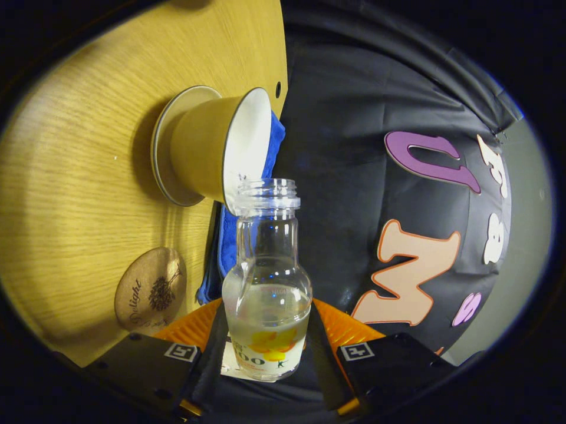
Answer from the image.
Operator: Ranking the surface at (201,323) and the surface at (393,294) by distance from the camera, which comes out farther?
Robot: the surface at (393,294)
Operator: When you look at this photo, can you tell me which of the two, the surface at (129,149) or the surface at (348,105), is positioned farther away from the camera that took it?
Robot: the surface at (348,105)
Operator: Work out how far the surface at (352,304) is from the camera's viewpoint. Report lengths in cm.
Robot: 44.3 centimeters
Operator: 89 centimeters — is the surface at (421,162) closer than that to the camera?
Robot: yes
Operator: Distance of the surface at (393,294) relative to the surface at (348,105)? Report lengths in cm.
Robot: 64.6 centimeters
Operator: how far away is the surface at (321,83) from the camera in this shot
Report lengths in cm.
Robot: 46.1 centimeters
Operator: Straight-line distance, the surface at (129,149) to the surface at (352,304)? Report lengths in cm.
Robot: 57.7 centimeters
